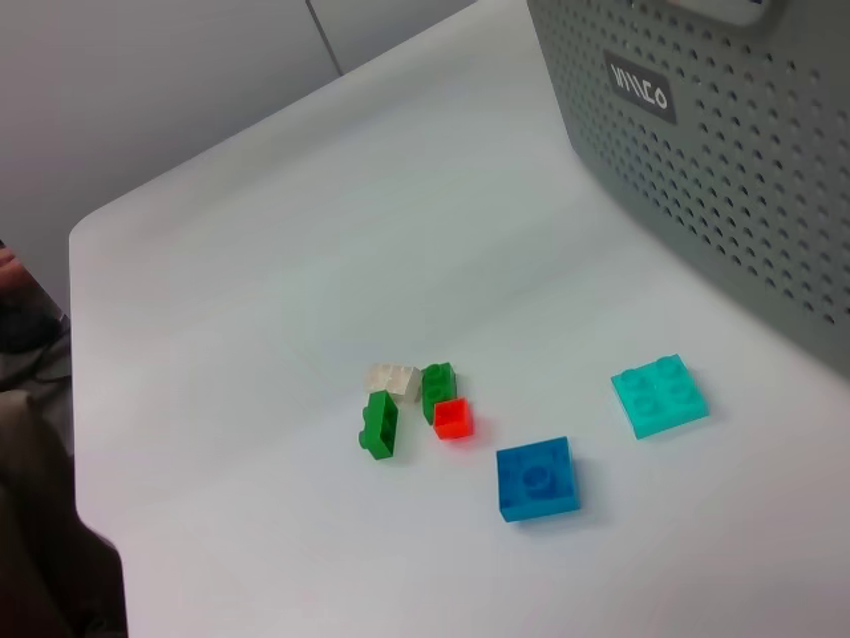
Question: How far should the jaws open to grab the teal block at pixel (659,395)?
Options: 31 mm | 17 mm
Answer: 31 mm

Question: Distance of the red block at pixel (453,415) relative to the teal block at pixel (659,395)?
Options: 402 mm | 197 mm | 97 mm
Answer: 97 mm

